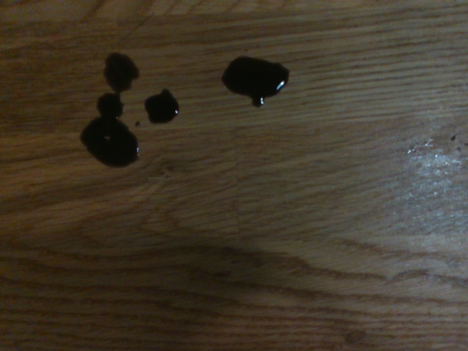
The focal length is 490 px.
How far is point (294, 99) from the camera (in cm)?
20.6
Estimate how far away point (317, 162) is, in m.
0.20
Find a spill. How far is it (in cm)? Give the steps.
Location: (258, 79)
Endpoints: (231, 62), (278, 91)
Apparent size = √((278 - 231)² + (91 - 62)²) = 55 px
Physical size ≈ 2.3 cm
Distance from the camera = focal length · physical size / apparent size = 490 · 2.3 / 55 = 20.5 cm
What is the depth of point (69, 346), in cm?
20.3
